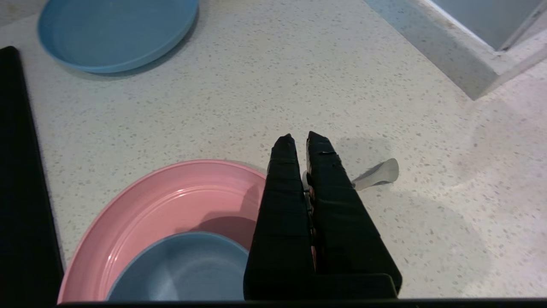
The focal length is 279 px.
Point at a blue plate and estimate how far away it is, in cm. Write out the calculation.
Pixel: (114, 35)
Edge pixels: (38, 38), (186, 38)
Apparent span = 186 - 38 = 148 px
Physical span ≈ 18.1 cm
Distance = focal length * physical span / apparent span = 279 * 18.1 / 148 = 34.1 cm
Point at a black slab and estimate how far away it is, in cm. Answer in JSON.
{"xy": [17, 170], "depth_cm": 28.1}
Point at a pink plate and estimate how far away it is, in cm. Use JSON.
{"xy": [170, 196], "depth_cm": 25.3}
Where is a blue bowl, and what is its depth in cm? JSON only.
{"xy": [184, 269], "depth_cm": 22.4}
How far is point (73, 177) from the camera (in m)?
0.28
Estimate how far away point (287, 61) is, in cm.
33.0
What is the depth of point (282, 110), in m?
0.30
